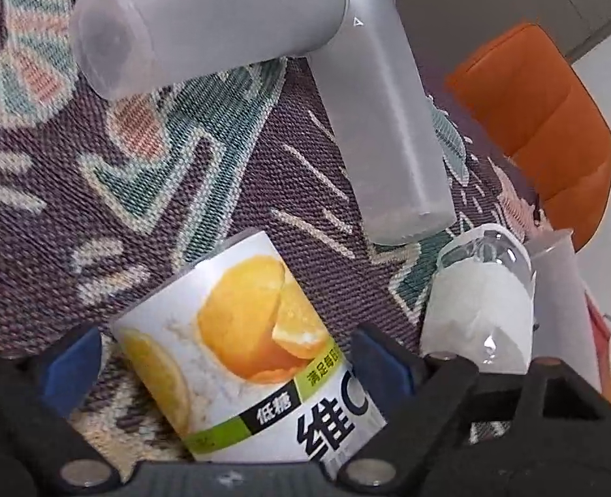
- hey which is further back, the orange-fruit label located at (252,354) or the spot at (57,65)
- The spot at (57,65).
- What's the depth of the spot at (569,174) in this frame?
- About 833 millimetres.
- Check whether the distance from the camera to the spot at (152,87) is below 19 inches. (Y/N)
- Y.
